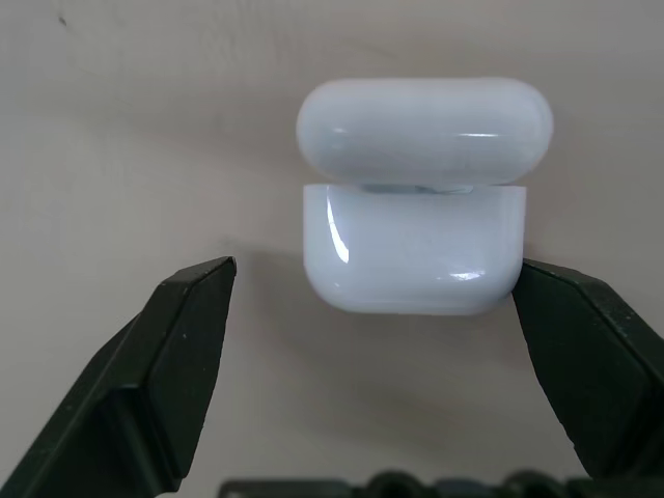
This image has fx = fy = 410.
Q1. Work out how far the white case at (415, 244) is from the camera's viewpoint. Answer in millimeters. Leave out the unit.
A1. 83

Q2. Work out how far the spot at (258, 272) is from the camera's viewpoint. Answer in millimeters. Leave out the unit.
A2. 102

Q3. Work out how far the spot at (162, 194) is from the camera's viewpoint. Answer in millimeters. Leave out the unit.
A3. 107

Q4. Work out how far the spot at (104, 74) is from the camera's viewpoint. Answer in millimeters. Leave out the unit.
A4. 106

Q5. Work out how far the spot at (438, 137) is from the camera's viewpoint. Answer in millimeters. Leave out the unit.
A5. 70

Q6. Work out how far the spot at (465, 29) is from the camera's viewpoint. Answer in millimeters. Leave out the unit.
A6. 95

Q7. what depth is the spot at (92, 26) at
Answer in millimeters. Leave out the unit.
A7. 105

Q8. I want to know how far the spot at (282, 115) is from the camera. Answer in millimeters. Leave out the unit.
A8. 101

